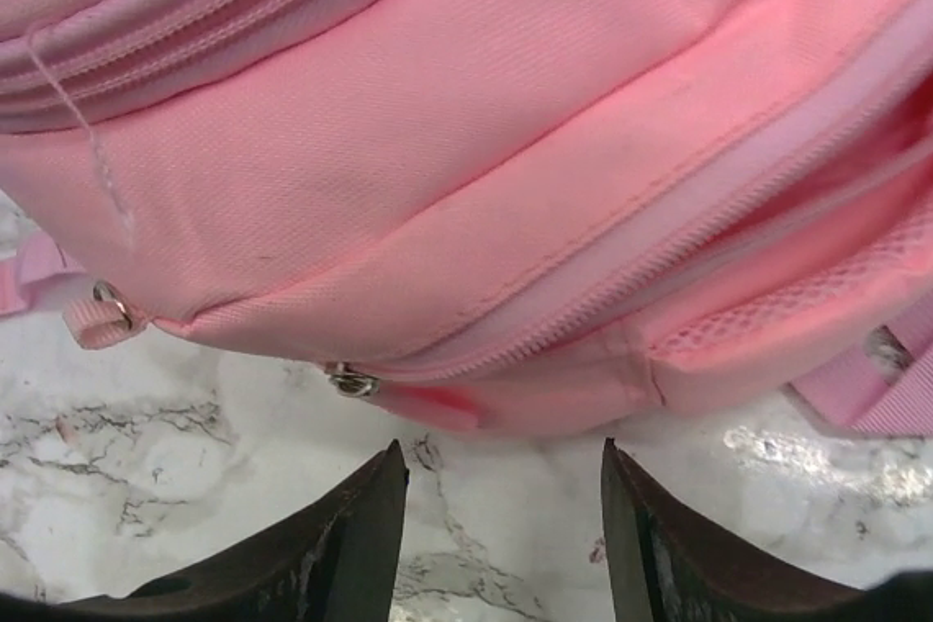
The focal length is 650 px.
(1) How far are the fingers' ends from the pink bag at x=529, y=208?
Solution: 6.5 cm.
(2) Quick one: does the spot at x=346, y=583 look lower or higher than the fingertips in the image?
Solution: Lower.
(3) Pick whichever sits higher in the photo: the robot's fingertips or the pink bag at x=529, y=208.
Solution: The pink bag at x=529, y=208.
